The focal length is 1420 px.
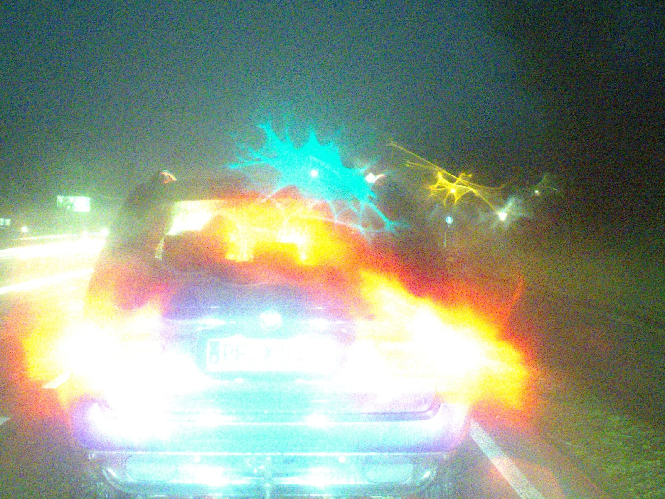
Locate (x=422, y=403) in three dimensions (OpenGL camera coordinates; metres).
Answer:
(0.37, -0.63, -5.87)

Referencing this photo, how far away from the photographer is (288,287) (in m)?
5.87

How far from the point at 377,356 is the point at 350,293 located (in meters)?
0.28

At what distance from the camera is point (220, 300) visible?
19.1 feet

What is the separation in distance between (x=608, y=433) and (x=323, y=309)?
4389 millimetres

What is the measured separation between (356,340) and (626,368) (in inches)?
355

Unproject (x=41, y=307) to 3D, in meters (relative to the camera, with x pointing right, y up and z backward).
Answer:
(-1.19, -0.23, -5.78)

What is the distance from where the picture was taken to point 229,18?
574cm

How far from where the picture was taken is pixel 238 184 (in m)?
5.96

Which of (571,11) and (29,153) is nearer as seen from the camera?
(29,153)

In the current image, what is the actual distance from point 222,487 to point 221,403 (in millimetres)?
340

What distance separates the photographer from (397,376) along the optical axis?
587 centimetres

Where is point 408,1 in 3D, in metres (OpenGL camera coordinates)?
(0.30, 0.98, -5.67)

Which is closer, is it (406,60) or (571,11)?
(406,60)

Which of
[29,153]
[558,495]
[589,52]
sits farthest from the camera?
[589,52]

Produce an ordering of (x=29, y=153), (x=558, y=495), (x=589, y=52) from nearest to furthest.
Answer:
(x=29, y=153) → (x=558, y=495) → (x=589, y=52)

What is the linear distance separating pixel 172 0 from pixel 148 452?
181cm

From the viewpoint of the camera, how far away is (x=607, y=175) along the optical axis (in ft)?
133

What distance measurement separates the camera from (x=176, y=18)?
19.3 feet

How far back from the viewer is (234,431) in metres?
5.81

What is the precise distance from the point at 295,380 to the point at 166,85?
52.0 inches

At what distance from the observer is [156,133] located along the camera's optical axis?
5.83 m

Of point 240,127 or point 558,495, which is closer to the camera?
point 240,127
